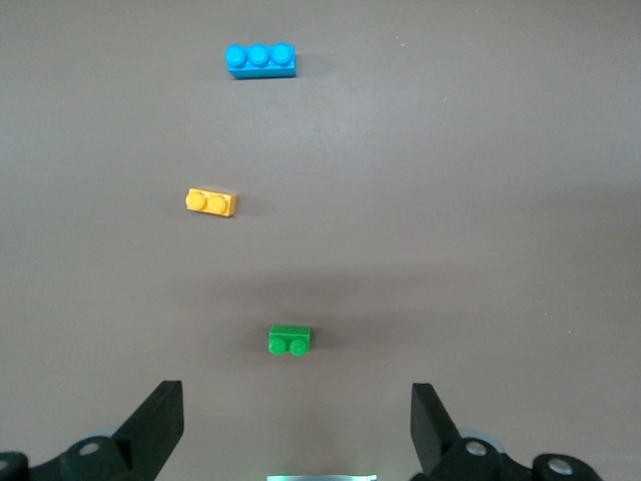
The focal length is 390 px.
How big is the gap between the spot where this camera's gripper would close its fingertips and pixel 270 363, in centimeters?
51.2

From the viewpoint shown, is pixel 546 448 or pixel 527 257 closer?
pixel 527 257

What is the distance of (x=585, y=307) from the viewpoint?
63.4 centimetres

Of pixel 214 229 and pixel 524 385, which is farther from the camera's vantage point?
pixel 524 385

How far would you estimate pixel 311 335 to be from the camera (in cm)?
64.4

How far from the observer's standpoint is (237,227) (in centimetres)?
61.5

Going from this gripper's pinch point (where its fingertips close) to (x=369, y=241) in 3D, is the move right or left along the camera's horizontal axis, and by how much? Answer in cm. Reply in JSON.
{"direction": "right", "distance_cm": 8.2}

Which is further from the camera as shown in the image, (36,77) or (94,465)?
(36,77)

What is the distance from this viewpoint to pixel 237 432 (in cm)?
67.3

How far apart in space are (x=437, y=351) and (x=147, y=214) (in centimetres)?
52.1

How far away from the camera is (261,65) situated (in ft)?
1.771

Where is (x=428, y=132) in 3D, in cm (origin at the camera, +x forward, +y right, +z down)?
(59.1, 15.9, -17.1)

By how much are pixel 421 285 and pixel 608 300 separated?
31.1cm

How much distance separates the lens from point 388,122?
58.8 centimetres

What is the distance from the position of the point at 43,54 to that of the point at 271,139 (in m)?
0.359

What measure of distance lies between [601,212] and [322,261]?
1.473 feet

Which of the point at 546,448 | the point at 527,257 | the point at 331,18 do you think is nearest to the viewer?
the point at 331,18

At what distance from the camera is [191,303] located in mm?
635

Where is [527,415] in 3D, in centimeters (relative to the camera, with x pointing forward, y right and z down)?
(66.6, 35.2, 29.5)

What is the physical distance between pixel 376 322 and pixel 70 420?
557 millimetres

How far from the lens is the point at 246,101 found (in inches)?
23.01

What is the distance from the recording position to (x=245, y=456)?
0.681 metres

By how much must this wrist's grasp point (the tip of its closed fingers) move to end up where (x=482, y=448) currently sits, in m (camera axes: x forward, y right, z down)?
(-0.055, 0.055, -0.005)

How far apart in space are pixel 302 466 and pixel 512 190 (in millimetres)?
587

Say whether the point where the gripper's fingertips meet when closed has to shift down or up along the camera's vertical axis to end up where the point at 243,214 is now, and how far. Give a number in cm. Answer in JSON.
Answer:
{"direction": "up", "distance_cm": 10.9}

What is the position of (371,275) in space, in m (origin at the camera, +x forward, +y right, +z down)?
(0.626, 0.076, 0.049)

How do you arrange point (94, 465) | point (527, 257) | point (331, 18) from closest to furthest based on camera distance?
point (94, 465), point (331, 18), point (527, 257)
